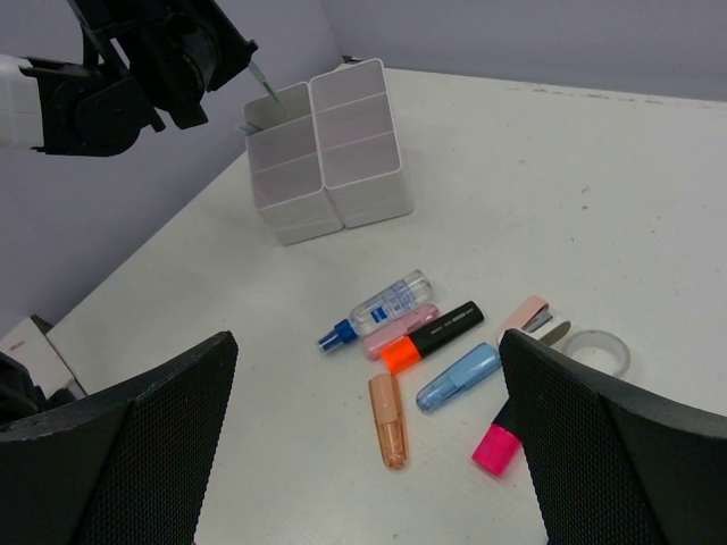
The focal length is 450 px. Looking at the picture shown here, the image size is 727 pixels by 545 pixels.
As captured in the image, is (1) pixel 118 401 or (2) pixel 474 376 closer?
(1) pixel 118 401

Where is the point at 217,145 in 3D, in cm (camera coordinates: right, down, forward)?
(-27.7, -23.9, 79.6)

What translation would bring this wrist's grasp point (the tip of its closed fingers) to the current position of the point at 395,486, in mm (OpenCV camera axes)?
(21, 153, 218)

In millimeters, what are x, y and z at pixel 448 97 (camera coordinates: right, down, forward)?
(117, -283, 691)

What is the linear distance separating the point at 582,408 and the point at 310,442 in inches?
14.22

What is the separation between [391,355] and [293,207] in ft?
0.75

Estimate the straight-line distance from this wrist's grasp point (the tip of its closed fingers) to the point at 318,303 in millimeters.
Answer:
372

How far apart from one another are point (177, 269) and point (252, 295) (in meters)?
0.16

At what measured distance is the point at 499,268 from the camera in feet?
1.53

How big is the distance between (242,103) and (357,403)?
61.7cm

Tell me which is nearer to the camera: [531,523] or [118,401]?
[118,401]

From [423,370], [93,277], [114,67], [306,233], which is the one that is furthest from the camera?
[93,277]

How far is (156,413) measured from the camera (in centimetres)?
9.4

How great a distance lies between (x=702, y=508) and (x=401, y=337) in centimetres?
38.1

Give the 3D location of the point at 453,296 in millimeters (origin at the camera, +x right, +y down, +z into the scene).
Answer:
(84, 18, 463)

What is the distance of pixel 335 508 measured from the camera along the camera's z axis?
1.218ft

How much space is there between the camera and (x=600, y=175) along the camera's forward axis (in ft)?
1.64

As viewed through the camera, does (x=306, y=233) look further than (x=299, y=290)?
Yes

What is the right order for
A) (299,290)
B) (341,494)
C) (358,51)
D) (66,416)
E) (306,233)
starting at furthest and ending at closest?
(358,51)
(306,233)
(299,290)
(341,494)
(66,416)

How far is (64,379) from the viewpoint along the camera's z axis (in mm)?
568

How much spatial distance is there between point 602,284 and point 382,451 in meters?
0.26

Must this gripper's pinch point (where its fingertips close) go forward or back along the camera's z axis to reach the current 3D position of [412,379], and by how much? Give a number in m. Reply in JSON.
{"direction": "forward", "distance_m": 0.271}

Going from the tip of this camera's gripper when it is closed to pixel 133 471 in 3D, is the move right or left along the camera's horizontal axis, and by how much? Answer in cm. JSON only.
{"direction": "left", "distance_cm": 4.5}

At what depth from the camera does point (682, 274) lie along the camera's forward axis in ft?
1.31

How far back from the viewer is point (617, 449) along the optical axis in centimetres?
7.9

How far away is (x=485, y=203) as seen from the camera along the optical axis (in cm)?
52.9

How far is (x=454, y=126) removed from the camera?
2.099ft
